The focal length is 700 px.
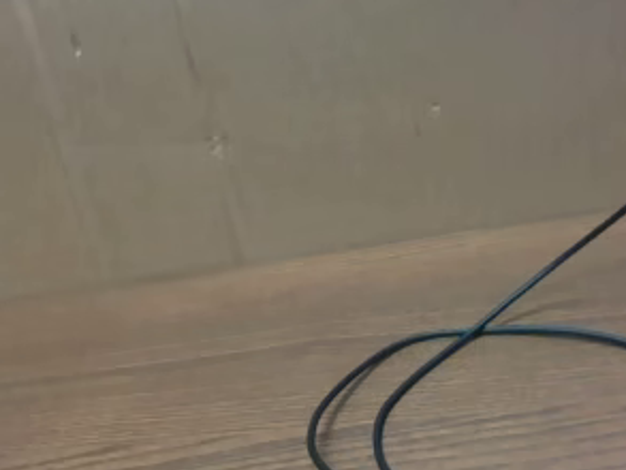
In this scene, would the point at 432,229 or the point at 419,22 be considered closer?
the point at 419,22

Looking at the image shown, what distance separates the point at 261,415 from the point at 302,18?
0.319 meters

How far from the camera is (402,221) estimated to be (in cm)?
62.5

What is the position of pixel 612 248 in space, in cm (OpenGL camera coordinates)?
(22.6, -1.1, -54.2)

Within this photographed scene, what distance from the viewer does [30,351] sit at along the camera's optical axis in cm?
58.3

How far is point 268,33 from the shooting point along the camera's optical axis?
22.65 inches

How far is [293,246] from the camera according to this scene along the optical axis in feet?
2.118

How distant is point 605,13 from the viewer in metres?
0.547

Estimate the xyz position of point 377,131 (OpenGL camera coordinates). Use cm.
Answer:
(5.3, 8.7, -59.7)

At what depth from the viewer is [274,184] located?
625mm

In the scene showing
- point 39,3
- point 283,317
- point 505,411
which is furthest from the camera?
point 39,3

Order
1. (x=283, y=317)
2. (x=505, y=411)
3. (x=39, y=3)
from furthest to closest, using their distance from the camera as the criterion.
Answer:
(x=39, y=3), (x=283, y=317), (x=505, y=411)

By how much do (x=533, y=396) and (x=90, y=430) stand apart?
0.933 feet

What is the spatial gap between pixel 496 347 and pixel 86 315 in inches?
14.74

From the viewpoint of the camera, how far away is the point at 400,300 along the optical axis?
1.753ft

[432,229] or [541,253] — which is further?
[432,229]

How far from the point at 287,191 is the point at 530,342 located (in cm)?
26.2

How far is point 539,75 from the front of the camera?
568 mm

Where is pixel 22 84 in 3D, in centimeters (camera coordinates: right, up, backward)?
(-26.1, 13.5, -61.2)

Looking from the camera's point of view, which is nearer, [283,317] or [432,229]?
[283,317]

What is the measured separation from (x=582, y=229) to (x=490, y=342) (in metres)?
0.175

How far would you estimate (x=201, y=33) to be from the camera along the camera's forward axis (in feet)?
1.903

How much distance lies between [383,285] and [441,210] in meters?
0.099
